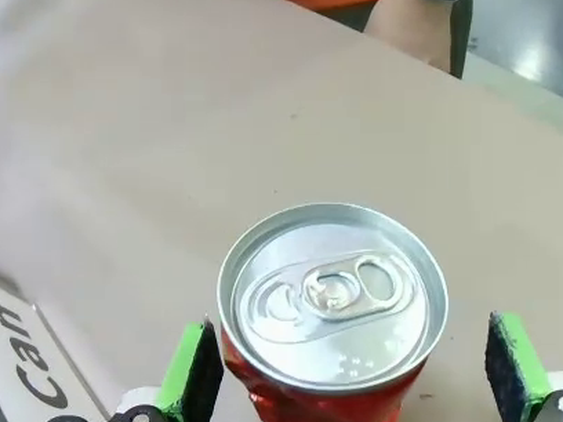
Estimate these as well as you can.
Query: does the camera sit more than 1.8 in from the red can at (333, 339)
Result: Yes
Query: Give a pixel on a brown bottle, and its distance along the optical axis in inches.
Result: No brown bottle in view
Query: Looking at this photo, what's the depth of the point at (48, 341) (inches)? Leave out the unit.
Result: 9.5
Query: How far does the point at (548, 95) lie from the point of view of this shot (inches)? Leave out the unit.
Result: 55.7
